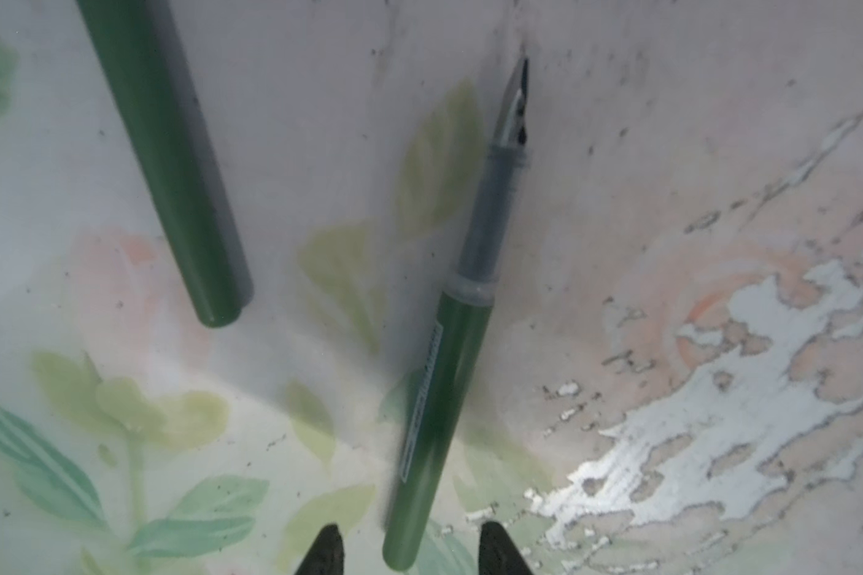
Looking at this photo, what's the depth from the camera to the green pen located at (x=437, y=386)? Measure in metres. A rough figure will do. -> 0.10 metres.
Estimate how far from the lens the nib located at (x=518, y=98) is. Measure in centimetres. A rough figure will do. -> 8 centimetres.
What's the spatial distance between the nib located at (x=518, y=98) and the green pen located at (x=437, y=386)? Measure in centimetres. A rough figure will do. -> 6 centimetres.
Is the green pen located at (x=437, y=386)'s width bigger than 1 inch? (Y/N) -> N.
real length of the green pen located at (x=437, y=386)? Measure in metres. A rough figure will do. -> 0.13 metres.
